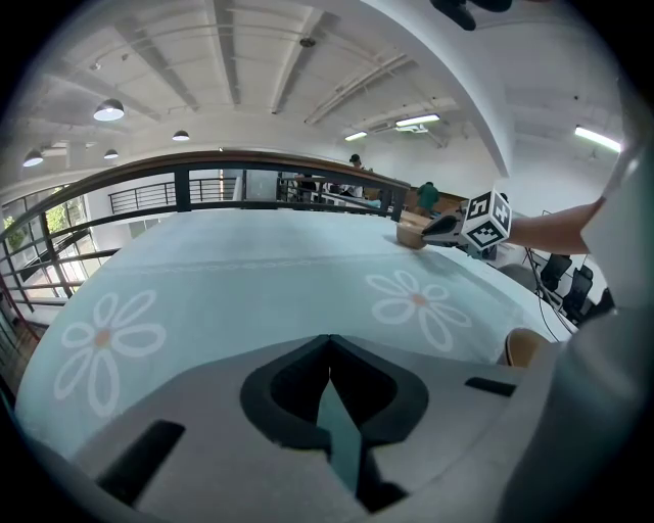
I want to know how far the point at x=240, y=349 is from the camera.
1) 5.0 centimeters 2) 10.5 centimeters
2
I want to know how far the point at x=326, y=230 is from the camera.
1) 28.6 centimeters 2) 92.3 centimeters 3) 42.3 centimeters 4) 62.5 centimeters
3
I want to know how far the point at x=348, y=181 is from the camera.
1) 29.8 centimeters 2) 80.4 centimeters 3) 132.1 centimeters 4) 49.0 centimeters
2
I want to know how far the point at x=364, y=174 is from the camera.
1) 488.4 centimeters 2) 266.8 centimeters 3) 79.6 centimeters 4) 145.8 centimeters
3
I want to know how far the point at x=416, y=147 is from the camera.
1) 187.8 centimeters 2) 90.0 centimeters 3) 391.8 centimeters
3
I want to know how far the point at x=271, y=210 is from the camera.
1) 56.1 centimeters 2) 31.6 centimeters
1
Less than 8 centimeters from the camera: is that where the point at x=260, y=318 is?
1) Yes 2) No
2
